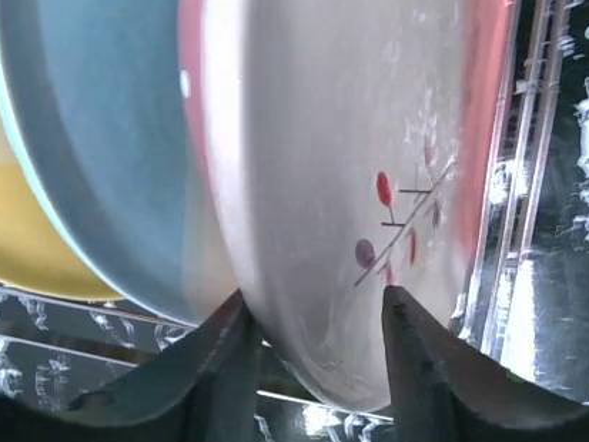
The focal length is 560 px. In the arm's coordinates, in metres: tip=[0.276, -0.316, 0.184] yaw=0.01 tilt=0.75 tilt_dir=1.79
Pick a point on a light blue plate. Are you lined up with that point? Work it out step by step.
Light blue plate: at (91, 67)
Going straight down, the gripper lands at: (328, 301)
Offset right in the picture ≈ -0.060 m
Offset up in the picture ≈ 0.061 m
Picture right, in the arm's axes = (cos(yaw), sin(yaw)) = (cos(0.01), sin(0.01)) = (1.000, 0.010)
Picture up, in the arm's axes = (-sin(yaw), cos(yaw)) = (-0.010, 1.000)
Move = offset right × picture right + offset up × picture up = -0.060 × (1.000, 0.010) + 0.061 × (-0.010, 1.000) = (-0.061, 0.060) m
Target = tip + move = (0.276, -0.316) + (-0.061, 0.060) = (0.215, -0.256) m
Length of the move = √((-0.061)² + 0.060²) = 0.086 m
Lined up (within 0.02 m)? 0.086 ≥ 0.02, so no
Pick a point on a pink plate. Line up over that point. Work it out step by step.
Pink plate: at (334, 96)
Going straight down, the gripper lands at: (328, 301)
Offset right in the picture ≈ 0.005 m
Offset up in the picture ≈ 0.052 m
Picture right, in the arm's axes = (cos(yaw), sin(yaw)) = (cos(0.01), sin(0.01)) = (1.000, 0.010)
Picture up, in the arm's axes = (-sin(yaw), cos(yaw)) = (-0.010, 1.000)
Move = offset right × picture right + offset up × picture up = 0.005 × (1.000, 0.010) + 0.052 × (-0.010, 1.000) = (0.004, 0.052) m
Target = tip + move = (0.276, -0.316) + (0.004, 0.052) = (0.280, -0.264) m
Length of the move = √(0.004² + 0.052²) = 0.052 m
Lined up to begin with (within 0.02 m)? 0.052 ≥ 0.02, so no
